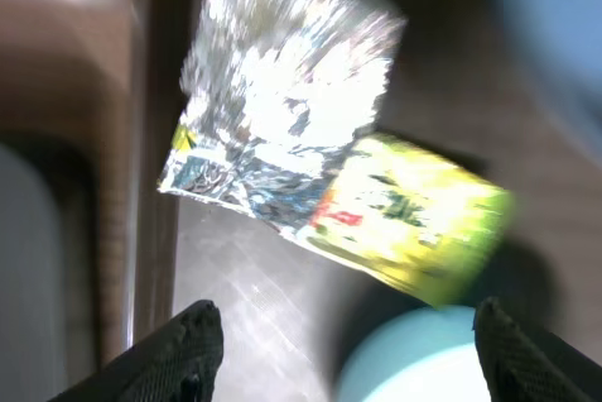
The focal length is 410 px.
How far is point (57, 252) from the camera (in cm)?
12.6
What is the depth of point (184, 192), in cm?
14.2
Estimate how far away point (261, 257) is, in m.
0.167
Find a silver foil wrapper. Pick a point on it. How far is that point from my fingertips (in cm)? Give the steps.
Where the fingertips would meet: at (341, 320), depth ≈ 9.5 cm
Silver foil wrapper: at (289, 61), depth ≈ 13.2 cm
Forward = object depth - fingertip depth = 13.2 - 9.5 = 3.7 cm
Right of the fingertips ≈ -1.7 cm
Down from the fingertips ≈ -7.0 cm
Distance = √(forward² + right² + down²) = √(3.7² + (-1.7)² + (-7.0)²) = 8.1 cm
